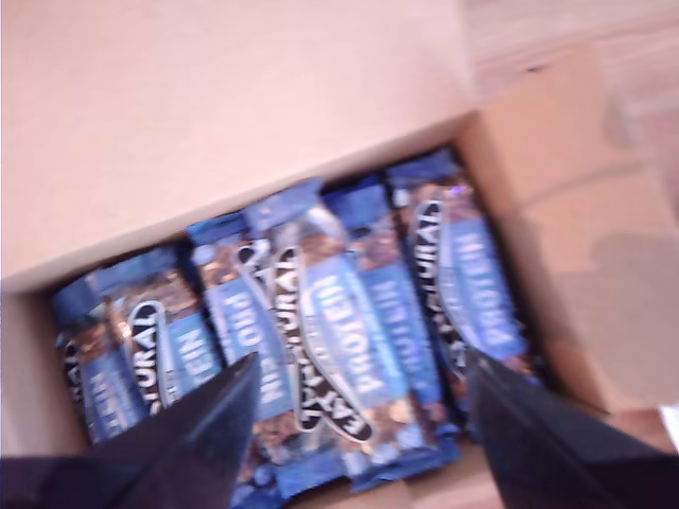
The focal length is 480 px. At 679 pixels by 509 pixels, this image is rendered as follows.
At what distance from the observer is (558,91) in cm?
18.5

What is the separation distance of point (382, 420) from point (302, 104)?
13.7 centimetres

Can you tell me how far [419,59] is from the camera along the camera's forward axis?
0.636 feet

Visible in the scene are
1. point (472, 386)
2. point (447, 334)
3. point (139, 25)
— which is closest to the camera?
point (472, 386)

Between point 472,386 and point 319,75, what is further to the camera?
point 319,75

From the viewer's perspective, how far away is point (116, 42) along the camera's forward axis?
0.566 ft

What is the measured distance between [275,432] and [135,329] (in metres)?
0.080

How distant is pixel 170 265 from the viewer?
23.3 centimetres

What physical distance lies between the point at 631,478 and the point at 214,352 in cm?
19.3

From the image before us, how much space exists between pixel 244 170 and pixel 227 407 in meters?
0.117

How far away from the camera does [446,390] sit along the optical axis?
23.1 centimetres

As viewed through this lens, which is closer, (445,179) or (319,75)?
(319,75)

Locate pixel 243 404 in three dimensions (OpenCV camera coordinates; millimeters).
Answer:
(-25, 34, 114)

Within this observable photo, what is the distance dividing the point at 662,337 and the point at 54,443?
0.851 ft

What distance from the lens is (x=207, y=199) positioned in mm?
200

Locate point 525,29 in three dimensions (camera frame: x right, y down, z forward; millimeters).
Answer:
(112, -145, 303)

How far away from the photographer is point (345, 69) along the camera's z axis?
19.0 cm

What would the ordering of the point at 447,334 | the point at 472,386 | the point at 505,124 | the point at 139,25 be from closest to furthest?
1. the point at 472,386
2. the point at 139,25
3. the point at 505,124
4. the point at 447,334

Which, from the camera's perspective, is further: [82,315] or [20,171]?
[82,315]

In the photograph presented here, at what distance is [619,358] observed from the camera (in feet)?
0.633

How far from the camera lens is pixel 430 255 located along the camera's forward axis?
0.232 meters

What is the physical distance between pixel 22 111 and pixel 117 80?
36mm

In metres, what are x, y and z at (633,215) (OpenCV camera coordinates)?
(0.107, -0.017, 0.179)
